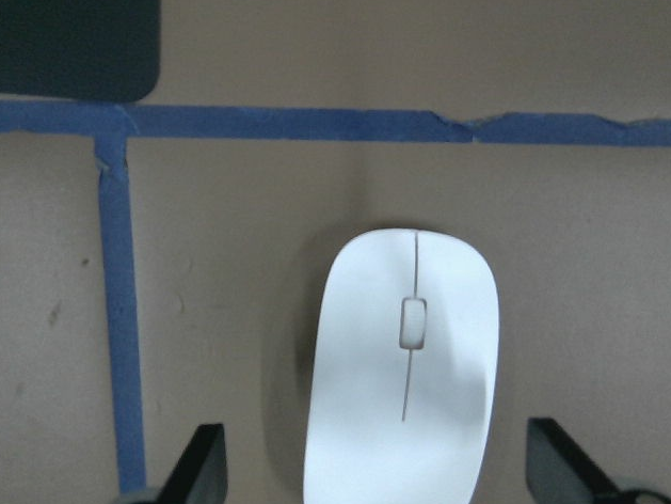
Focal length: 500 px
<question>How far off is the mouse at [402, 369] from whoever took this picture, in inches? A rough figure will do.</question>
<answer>6</answer>
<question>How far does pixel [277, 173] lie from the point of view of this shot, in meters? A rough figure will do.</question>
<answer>0.16</answer>
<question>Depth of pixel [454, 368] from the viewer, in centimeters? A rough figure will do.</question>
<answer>16</answer>
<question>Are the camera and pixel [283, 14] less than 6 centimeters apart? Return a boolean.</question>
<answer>False</answer>
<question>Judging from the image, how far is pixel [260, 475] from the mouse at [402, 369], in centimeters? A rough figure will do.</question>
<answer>7</answer>
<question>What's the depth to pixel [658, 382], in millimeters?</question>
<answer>180</answer>
